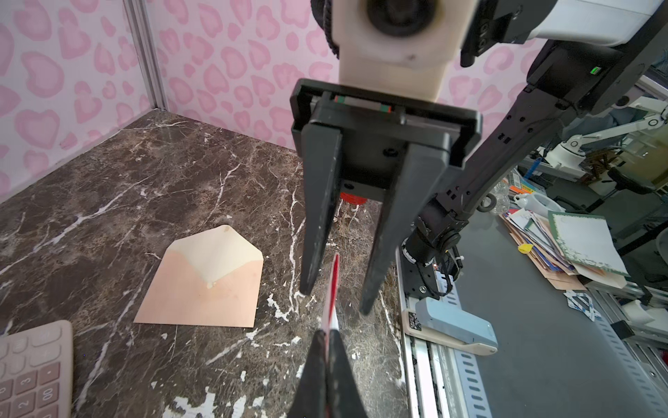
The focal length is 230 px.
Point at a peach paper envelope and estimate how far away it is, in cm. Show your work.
Location: (205, 285)
Opposite edges: (196, 325), (201, 232)
Apparent size = √((201 - 196)² + (325 - 232)²) = 93 px
True size ≈ 15.4 cm
Depth = focal length · true size / apparent size = 230 · 15.4 / 93 = 38.1 cm
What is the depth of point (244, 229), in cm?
46.8
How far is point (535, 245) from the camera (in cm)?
62.0
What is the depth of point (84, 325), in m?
0.31
